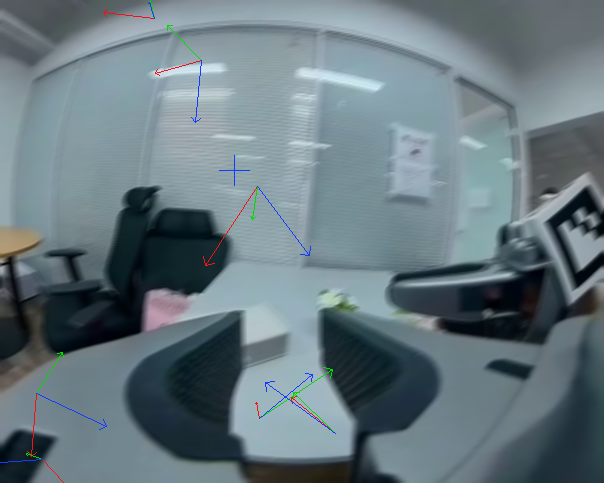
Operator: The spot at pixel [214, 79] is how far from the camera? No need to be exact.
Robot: ~97 centimetres
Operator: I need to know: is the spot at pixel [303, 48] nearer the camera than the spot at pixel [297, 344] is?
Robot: nope
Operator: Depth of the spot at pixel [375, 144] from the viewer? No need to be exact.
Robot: ~115 centimetres
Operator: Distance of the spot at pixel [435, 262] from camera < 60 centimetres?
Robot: nope
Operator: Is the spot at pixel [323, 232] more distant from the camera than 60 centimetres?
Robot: yep
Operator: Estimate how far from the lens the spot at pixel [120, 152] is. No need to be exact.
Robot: ~97 centimetres
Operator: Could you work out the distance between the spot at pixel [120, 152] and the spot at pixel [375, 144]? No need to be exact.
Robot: ~177 centimetres
